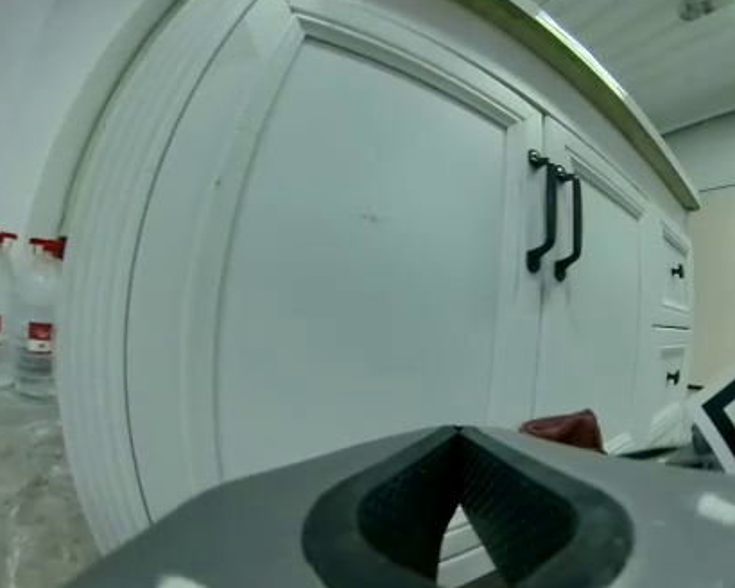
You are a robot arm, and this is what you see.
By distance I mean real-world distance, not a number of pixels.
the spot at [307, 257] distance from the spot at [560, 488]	6.2 inches
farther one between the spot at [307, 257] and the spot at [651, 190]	The spot at [651, 190]
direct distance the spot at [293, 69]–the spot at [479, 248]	7.4 inches
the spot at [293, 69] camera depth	6.3 inches
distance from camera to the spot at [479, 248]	7.7 inches
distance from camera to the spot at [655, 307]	10.7 inches
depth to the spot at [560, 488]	1.9 inches
